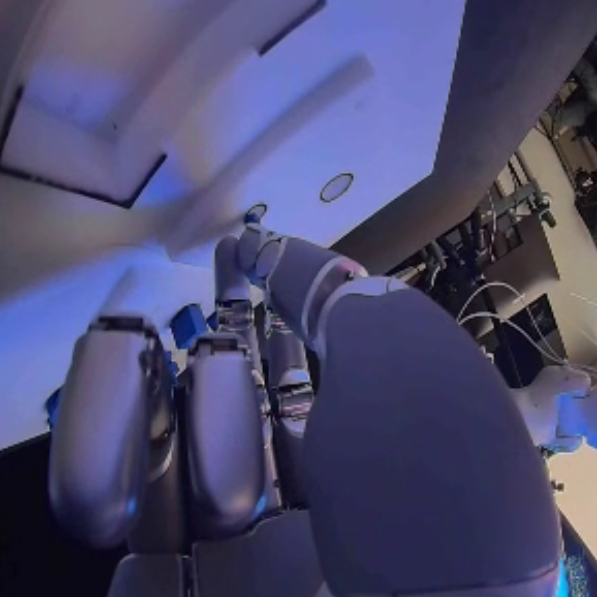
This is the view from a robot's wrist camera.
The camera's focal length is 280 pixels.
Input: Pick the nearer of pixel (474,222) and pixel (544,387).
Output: Pixel (544,387)
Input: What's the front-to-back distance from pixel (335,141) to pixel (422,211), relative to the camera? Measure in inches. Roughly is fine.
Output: 8 inches
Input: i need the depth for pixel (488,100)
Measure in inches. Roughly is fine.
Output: 6 inches
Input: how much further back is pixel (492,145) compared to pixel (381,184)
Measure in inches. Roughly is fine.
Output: 2 inches
